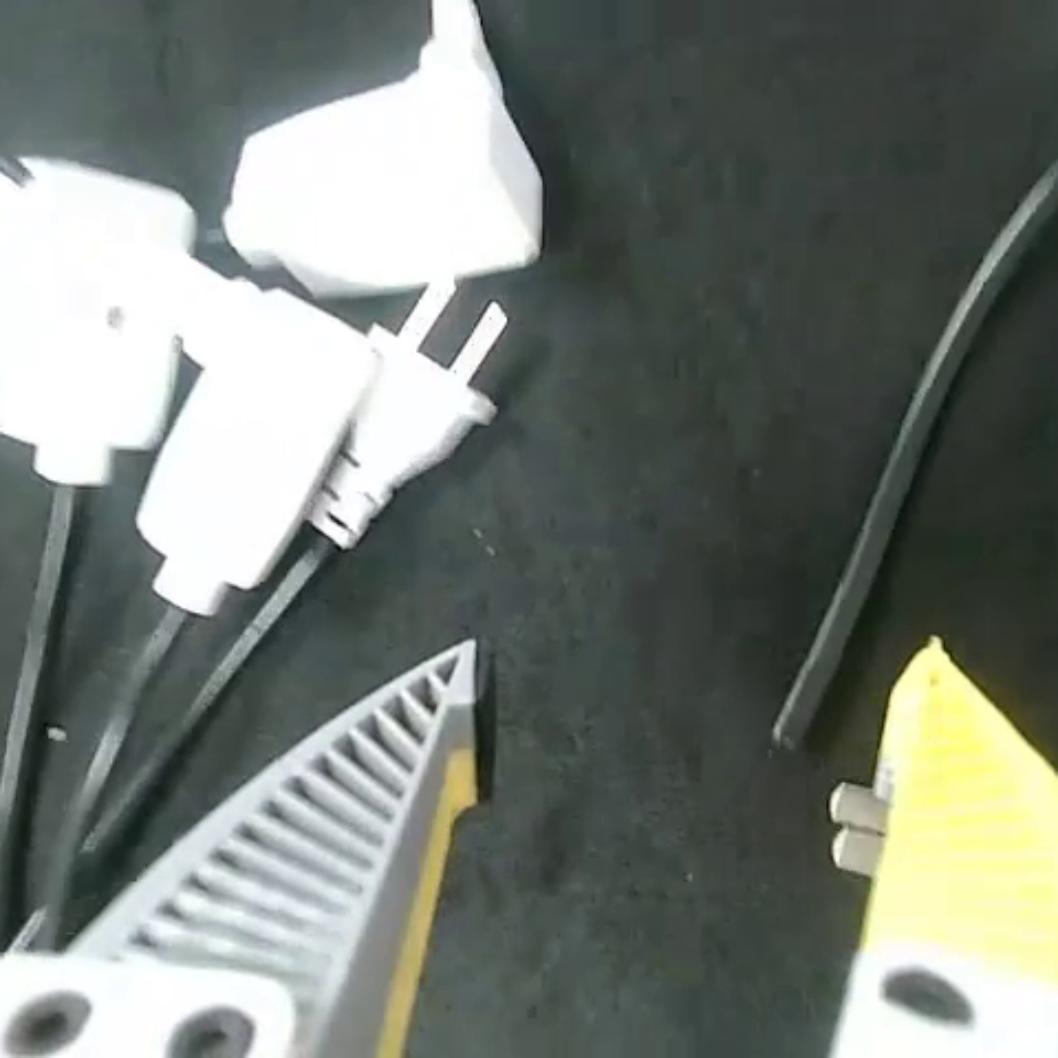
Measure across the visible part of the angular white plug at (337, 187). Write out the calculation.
True size ≈ 5.8 cm
Edges: (226, 231), (512, 120)
Size in the image = √((512 - 226)² + (231 - 120)²) = 307 px
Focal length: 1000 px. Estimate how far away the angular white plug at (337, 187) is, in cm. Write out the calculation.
Depth = focal length × true size / size in the image = 1000 × 5.8 / 307 = 18.9 cm
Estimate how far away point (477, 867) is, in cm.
17.9
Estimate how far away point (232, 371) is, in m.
0.19
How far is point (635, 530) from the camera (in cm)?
18.2
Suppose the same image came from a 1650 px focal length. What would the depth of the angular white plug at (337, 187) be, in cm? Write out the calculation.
Depth = focal length × true size / size in the image = 1650 × 5.8 / 307 = 31.2 cm
